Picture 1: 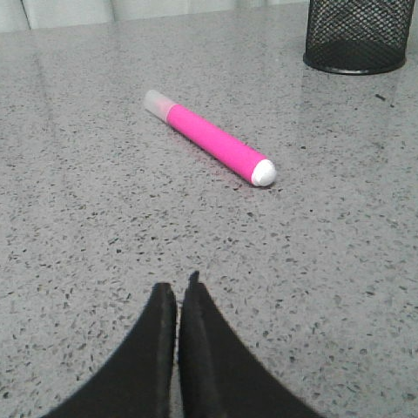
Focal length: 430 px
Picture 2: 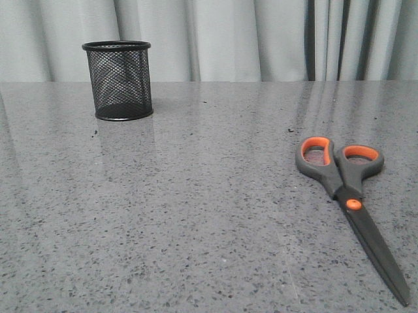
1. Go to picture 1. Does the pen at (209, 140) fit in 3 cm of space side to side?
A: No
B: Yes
B
